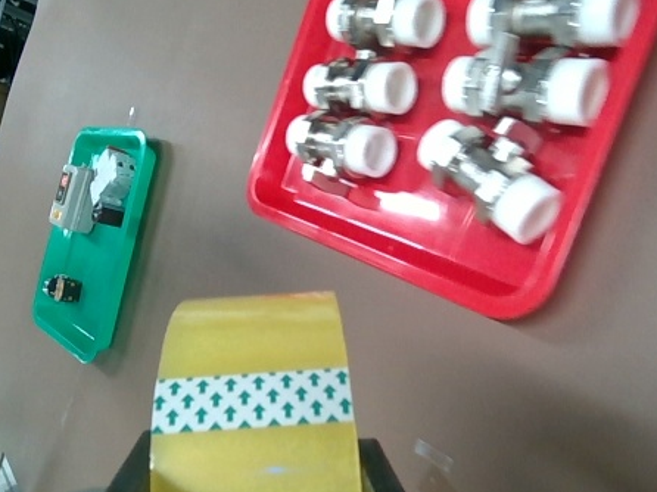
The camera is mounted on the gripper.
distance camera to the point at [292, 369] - 15.7 cm
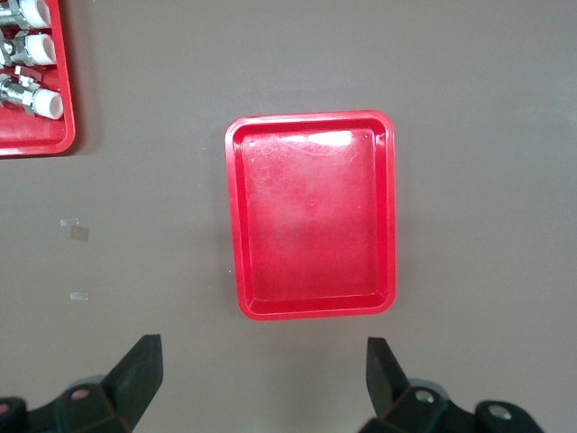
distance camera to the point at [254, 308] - 58.8 cm
